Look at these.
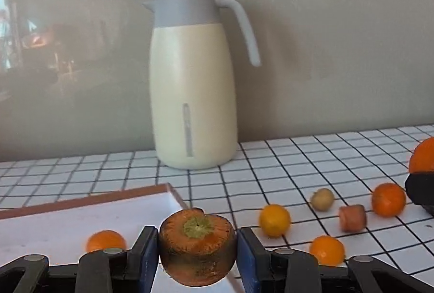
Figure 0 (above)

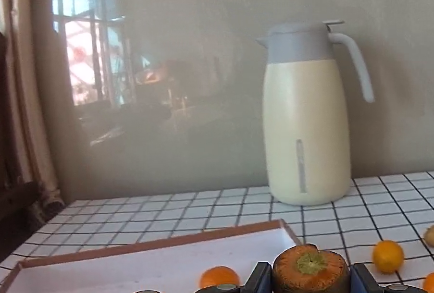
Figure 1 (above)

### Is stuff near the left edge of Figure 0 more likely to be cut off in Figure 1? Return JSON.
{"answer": "no"}

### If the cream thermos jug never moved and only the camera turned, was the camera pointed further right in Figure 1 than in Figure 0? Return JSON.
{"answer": "no"}

